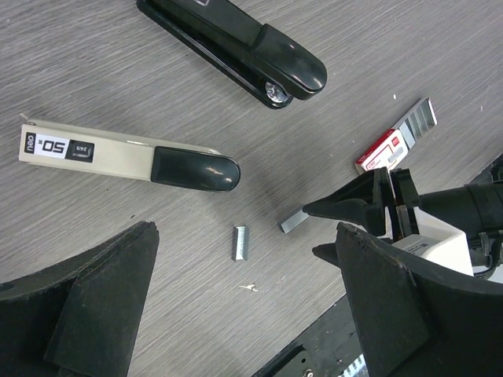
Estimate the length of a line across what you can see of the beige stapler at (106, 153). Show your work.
Real size ≈ 14.1 cm
Endpoints: (21, 139), (239, 175)
Apparent size = √((239 - 21)² + (175 - 139)²) = 221 px
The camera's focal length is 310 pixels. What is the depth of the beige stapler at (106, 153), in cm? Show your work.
Distance = focal length · real size / apparent size = 310 · 14.1 / 221 = 19.8 cm
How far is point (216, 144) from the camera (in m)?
0.280
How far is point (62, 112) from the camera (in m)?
0.224
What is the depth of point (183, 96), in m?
0.260
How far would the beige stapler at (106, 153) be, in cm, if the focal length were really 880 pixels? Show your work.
Distance = focal length · real size / apparent size = 880 · 14.1 / 221 = 56.1 cm
